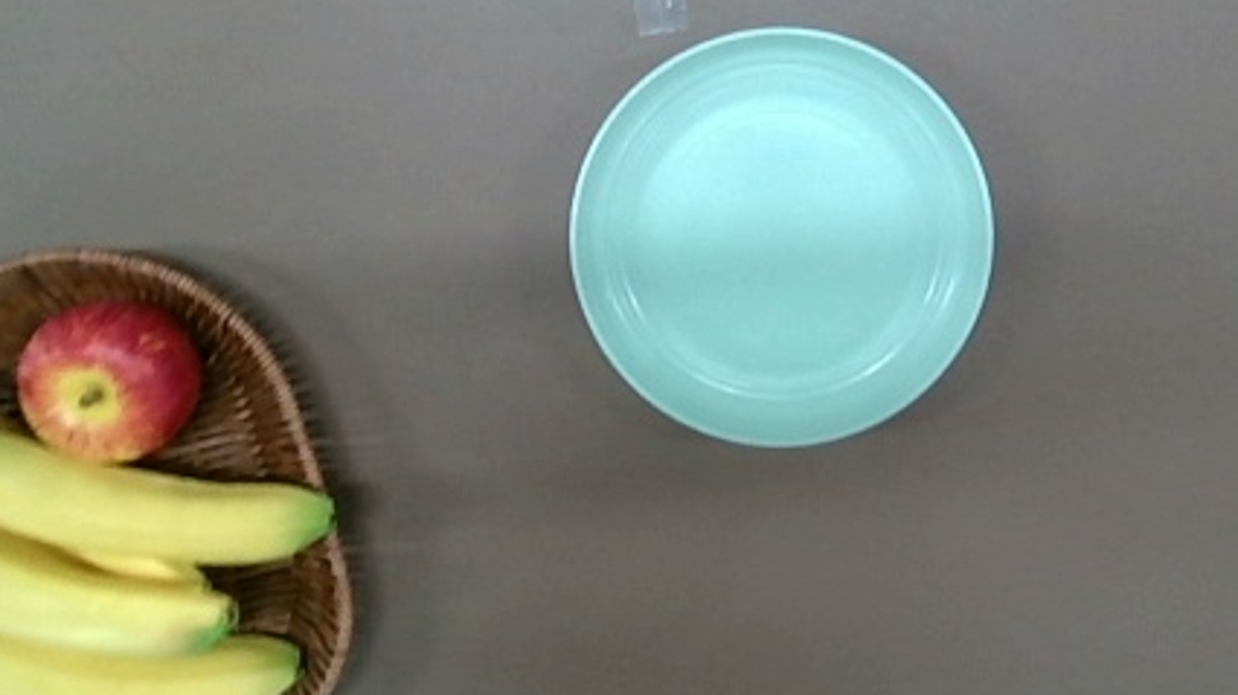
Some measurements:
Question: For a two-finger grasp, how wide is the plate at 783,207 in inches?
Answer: 7.8 inches

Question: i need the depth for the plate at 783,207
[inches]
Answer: 21.4 inches

